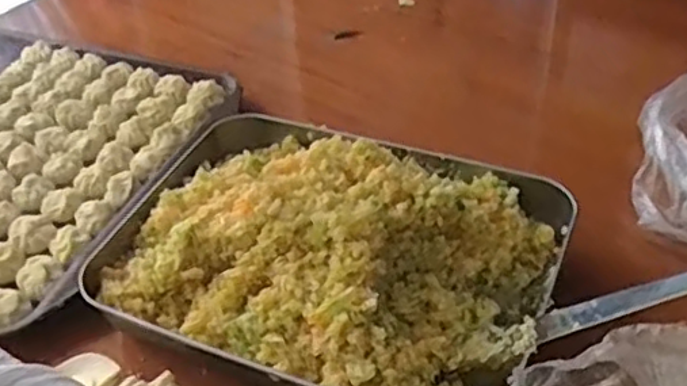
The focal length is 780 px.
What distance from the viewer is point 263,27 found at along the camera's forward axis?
2.950 ft

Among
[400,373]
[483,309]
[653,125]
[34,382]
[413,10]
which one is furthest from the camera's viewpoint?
[413,10]

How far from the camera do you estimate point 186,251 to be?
0.441 metres

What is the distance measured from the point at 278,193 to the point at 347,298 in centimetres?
7.7

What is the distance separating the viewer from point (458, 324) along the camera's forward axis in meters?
0.437

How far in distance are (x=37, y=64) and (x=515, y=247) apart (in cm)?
45.3

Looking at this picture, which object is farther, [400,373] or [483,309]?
[483,309]

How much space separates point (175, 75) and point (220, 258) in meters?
0.266

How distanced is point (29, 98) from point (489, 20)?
1.408 ft

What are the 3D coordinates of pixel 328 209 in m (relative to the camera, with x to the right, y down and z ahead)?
(-0.009, 0.009, 0.435)

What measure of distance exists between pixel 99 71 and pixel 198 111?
0.119 metres

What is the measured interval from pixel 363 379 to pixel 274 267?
0.082m

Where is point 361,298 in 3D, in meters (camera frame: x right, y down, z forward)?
(0.009, 0.055, 0.402)

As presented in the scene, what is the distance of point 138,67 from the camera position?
675 mm

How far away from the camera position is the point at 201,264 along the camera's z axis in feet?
1.468

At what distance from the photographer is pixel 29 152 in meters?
0.588

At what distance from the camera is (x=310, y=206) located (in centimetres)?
43.7

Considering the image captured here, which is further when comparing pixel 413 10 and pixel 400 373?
pixel 413 10

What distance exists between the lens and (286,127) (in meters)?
0.553

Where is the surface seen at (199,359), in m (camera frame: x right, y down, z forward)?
(-0.084, 0.097, 0.446)

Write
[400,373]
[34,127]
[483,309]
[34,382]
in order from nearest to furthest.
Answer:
[34,382] → [400,373] → [483,309] → [34,127]

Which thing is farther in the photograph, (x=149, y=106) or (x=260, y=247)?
(x=149, y=106)

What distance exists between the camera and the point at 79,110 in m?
0.622
